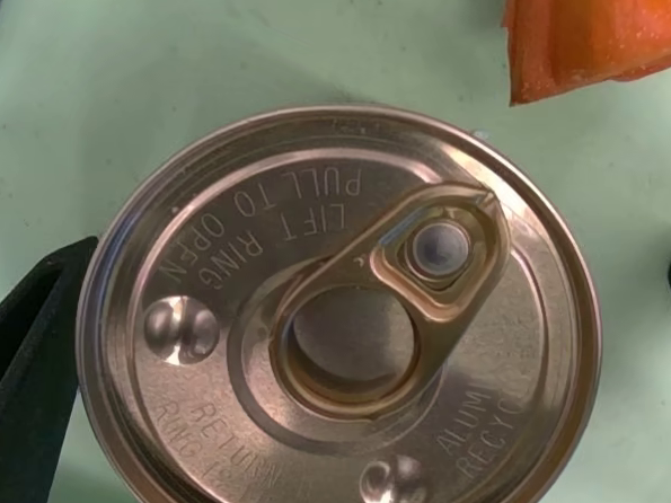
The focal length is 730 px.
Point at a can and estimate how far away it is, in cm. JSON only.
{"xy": [341, 343], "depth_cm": 9.1}
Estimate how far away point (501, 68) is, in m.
0.114
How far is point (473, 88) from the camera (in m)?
0.115
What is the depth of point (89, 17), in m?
0.114
